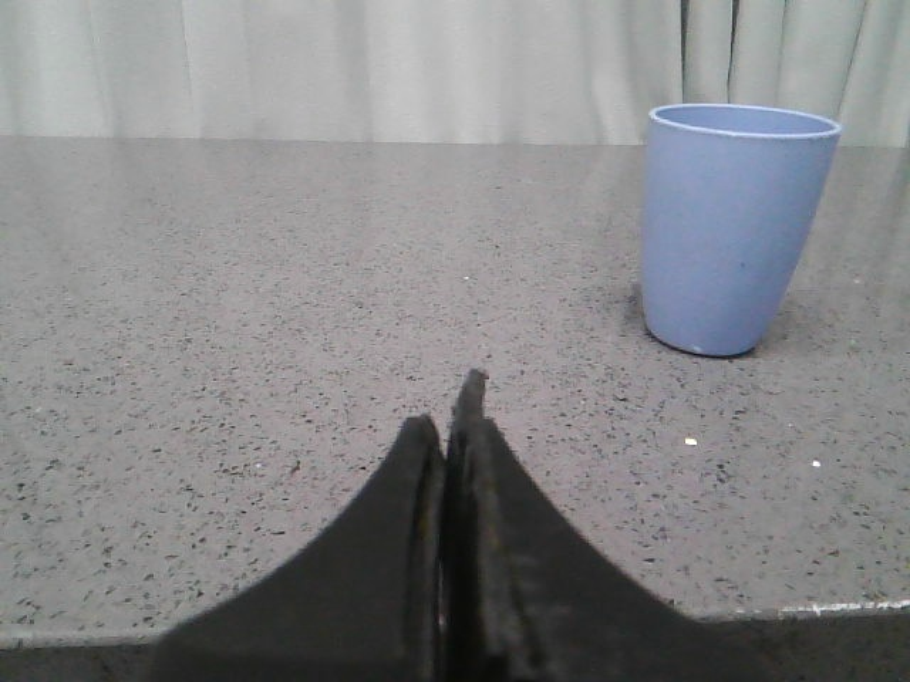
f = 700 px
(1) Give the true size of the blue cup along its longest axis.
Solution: 0.123 meters
